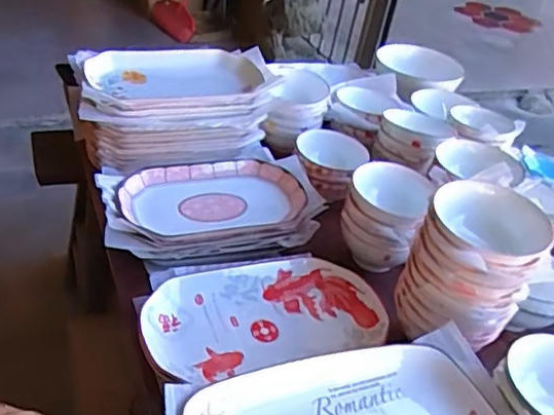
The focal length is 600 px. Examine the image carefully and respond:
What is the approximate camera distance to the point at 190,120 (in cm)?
94.3

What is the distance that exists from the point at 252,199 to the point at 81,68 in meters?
0.354

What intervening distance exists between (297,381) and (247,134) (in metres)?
0.506

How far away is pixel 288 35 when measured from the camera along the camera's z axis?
2.524 metres

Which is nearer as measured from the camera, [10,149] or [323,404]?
[323,404]

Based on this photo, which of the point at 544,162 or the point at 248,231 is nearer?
the point at 248,231

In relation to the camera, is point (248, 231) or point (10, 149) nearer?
point (248, 231)

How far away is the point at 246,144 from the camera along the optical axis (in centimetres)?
101.9

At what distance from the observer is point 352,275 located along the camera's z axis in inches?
33.32

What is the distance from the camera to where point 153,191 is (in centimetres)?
89.1

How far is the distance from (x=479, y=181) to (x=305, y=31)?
1.942 meters

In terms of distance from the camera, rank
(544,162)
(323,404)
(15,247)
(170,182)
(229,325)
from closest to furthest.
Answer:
1. (323,404)
2. (229,325)
3. (170,182)
4. (544,162)
5. (15,247)

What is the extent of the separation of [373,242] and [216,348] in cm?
27.5

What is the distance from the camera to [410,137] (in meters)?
1.020

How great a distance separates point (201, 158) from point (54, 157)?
10.86 inches

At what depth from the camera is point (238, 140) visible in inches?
39.51

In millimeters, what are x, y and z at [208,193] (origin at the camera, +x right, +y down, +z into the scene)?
(-108, -22, 926)

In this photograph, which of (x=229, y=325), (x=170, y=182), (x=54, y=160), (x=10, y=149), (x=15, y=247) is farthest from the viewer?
(x=10, y=149)

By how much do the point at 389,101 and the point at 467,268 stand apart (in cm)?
62.0

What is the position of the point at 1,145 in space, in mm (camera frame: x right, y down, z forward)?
(-932, -211, 1930)

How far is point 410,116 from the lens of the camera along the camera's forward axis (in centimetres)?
111.0

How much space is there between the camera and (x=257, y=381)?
586 millimetres

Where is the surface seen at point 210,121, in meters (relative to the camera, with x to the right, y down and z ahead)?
(-0.108, -0.139, 0.956)
